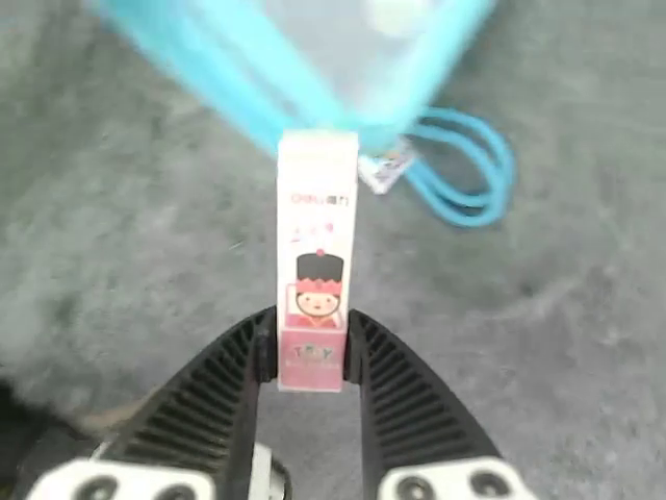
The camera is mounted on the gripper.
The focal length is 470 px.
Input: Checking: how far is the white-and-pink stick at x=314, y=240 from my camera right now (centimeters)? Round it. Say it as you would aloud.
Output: eleven centimetres
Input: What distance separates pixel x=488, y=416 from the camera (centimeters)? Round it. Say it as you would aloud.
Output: twenty-six centimetres
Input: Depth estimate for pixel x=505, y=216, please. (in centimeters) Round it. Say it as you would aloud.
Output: twenty-four centimetres
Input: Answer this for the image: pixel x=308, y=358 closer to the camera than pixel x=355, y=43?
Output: yep
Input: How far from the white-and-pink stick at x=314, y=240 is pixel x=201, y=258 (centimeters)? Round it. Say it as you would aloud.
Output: thirteen centimetres
